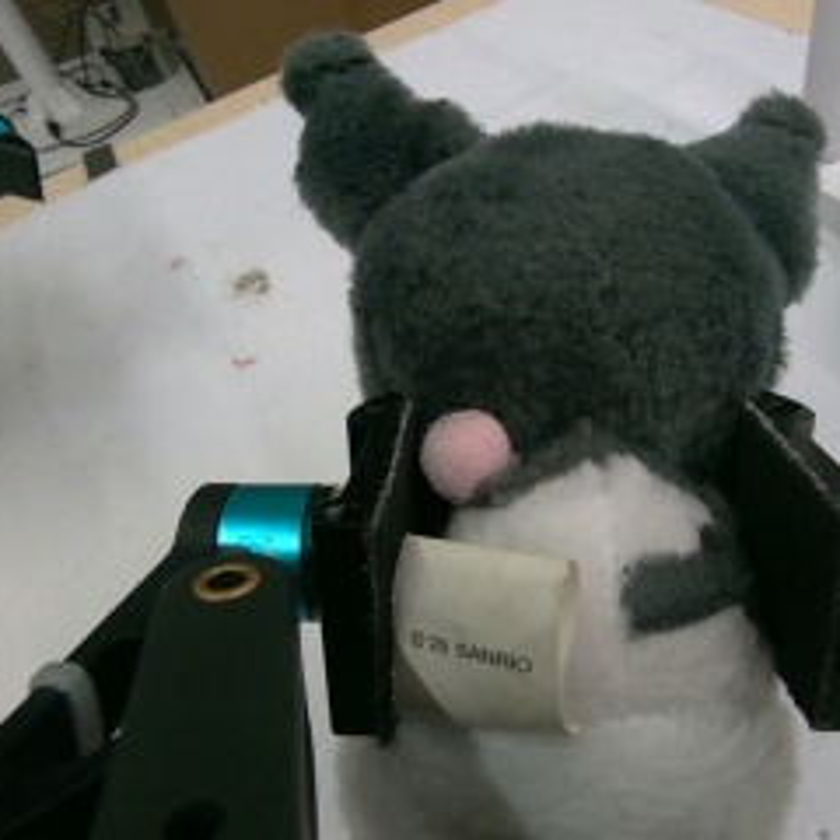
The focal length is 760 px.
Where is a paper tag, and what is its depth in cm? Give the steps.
Position in the image: (484, 600)
Endpoints: (481, 726), (493, 552)
Size in the image = √((493 - 481)² + (726 - 552)²) = 174 px
True size ≈ 1.7 cm
Distance = focal length × true size / size in the image = 760 × 1.7 / 174 = 7.4 cm
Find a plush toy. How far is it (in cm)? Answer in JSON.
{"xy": [582, 260], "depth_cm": 7.8}
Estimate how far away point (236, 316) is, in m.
0.349
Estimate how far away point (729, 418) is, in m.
0.089
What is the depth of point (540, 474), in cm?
8.0
